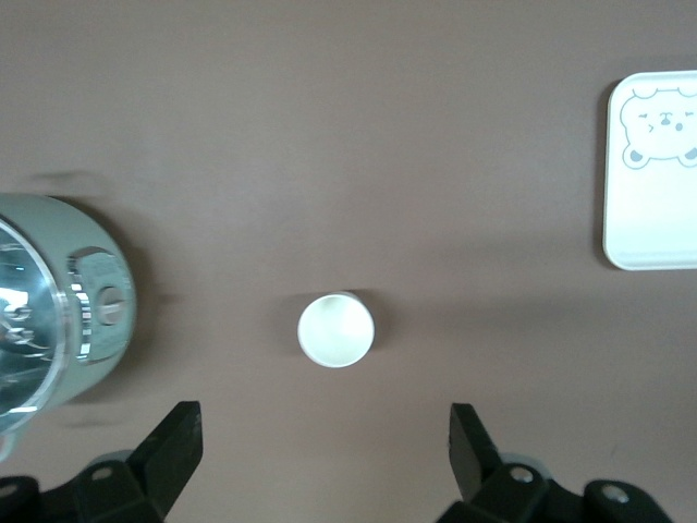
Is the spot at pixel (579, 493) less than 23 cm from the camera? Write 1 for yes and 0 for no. 0
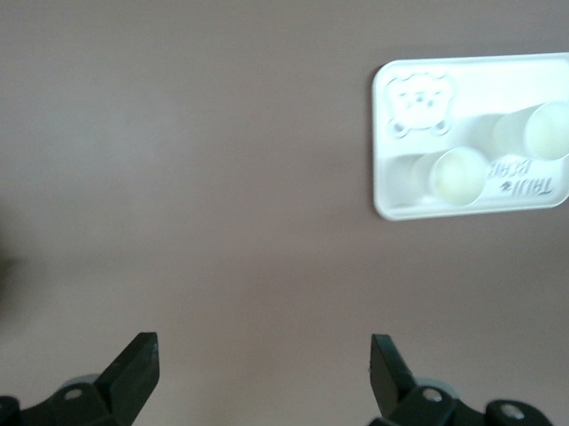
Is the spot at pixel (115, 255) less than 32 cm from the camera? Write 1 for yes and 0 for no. 0
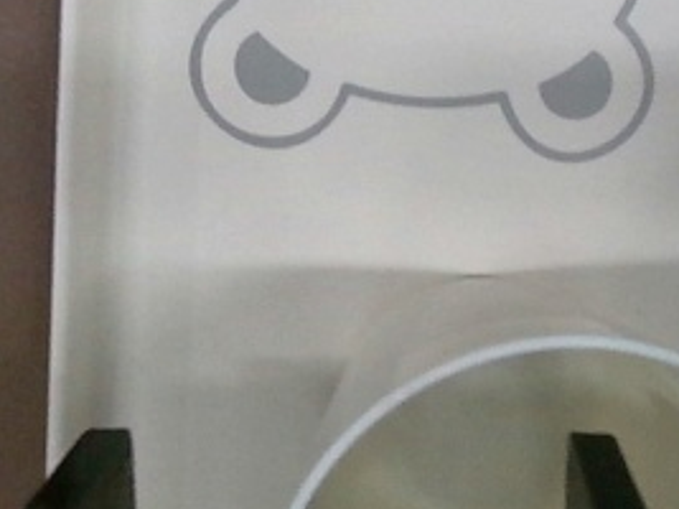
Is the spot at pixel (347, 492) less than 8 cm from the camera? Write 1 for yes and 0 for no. 0
